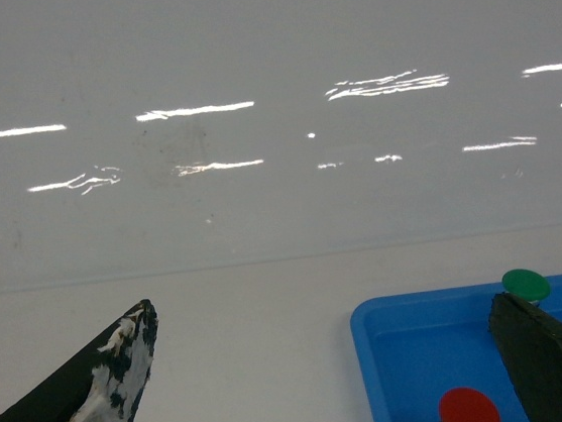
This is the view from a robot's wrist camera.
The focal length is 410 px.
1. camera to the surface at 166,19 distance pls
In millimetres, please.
500 mm.
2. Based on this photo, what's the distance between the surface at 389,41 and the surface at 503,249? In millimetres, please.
303 mm.
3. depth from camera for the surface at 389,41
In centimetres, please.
50.7 cm.
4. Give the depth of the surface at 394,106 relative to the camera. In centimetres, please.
52.5 cm.
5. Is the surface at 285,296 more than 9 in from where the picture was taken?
Yes.
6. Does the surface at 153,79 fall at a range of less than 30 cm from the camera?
No.
